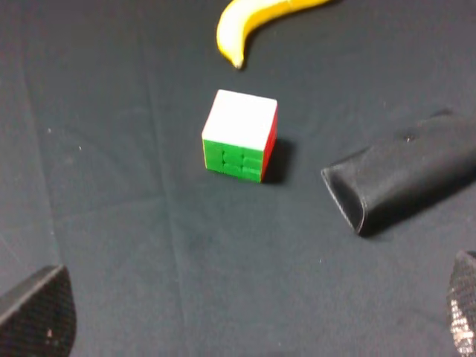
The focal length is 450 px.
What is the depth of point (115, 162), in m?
0.44
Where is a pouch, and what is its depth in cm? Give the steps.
Location: (405, 171)
Edges: (392, 136), (428, 205)
Apparent size = √((428 − 392)² + (205 − 136)²) = 78 px
True size ≈ 7.0 cm
Distance from the camera = focal length × true size / apparent size = 450 × 7.0 / 78 = 40.4 cm
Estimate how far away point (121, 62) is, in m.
0.51
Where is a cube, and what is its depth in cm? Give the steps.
Location: (239, 135)
Edges: (230, 174), (247, 94)
Apparent size = √((247 − 230)² + (174 − 94)²) = 82 px
True size ≈ 7.6 cm
Distance from the camera = focal length × true size / apparent size = 450 × 7.6 / 82 = 41.7 cm
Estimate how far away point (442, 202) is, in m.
0.42
